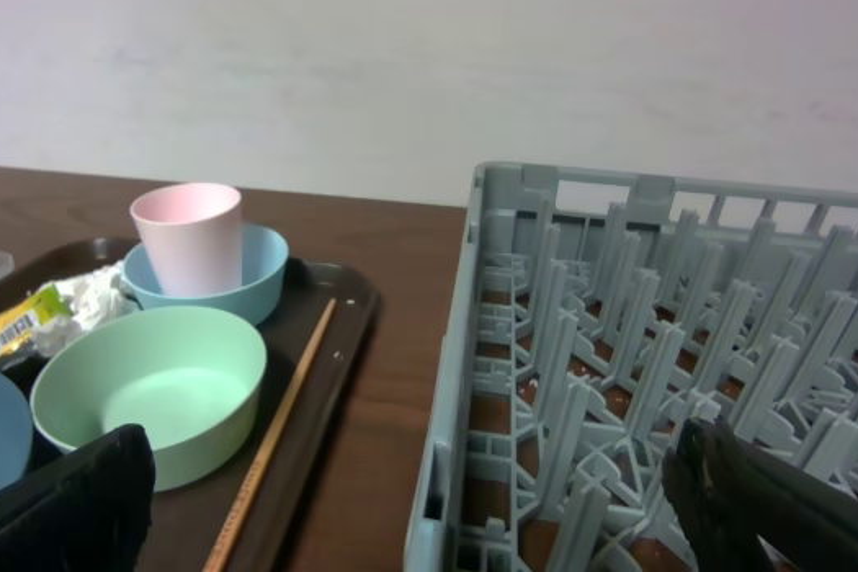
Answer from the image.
Which side edge, left or right, could the chopstick at x=277, y=425 reach with the shorter sideways trip?
(A) right
(B) left
=> B
On a round trip from its current spot to the chopstick at x=277, y=425 and back, does the gripper's return leg head left in the camera view?
(A) no
(B) yes
=> A
